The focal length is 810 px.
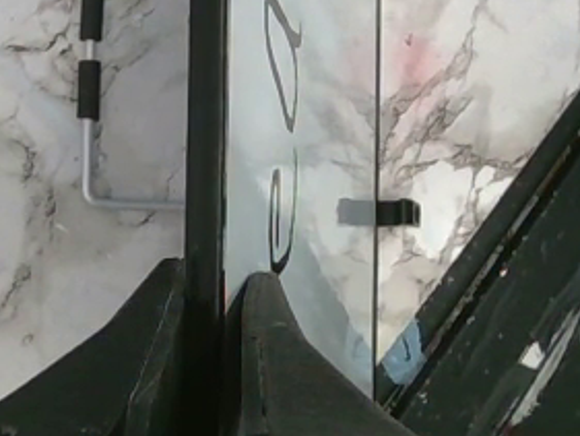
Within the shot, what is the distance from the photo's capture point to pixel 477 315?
1.553 ft

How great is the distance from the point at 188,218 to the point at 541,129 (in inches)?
16.35

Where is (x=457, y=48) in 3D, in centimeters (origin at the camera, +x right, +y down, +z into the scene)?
(9.5, -9.7, 46.6)

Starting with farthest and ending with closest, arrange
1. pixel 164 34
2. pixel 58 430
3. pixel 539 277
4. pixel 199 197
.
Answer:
pixel 539 277 > pixel 164 34 > pixel 199 197 > pixel 58 430

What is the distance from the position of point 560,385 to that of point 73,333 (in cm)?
30.0

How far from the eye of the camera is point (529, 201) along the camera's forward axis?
1.625 ft

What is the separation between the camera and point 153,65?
0.377 m

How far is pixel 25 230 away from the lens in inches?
13.69

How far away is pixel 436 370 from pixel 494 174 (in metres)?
0.118

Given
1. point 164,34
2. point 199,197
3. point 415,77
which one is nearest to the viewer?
point 199,197

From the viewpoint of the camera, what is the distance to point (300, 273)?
7.51 inches

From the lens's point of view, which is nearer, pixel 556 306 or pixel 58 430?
pixel 58 430

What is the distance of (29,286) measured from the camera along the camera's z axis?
0.349 m

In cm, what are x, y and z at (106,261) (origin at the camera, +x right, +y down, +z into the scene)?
(-8.4, 2.0, 36.5)

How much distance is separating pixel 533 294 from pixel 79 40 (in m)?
0.302

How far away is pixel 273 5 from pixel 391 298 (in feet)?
0.997

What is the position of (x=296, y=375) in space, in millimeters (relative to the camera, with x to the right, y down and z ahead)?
(1, 18, 96)

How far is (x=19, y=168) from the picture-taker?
0.347 meters

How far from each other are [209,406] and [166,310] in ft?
0.049

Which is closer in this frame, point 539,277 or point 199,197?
point 199,197

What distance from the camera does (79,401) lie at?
3.34 inches

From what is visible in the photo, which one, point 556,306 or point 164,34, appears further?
point 556,306

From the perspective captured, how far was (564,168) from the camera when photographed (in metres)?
0.508
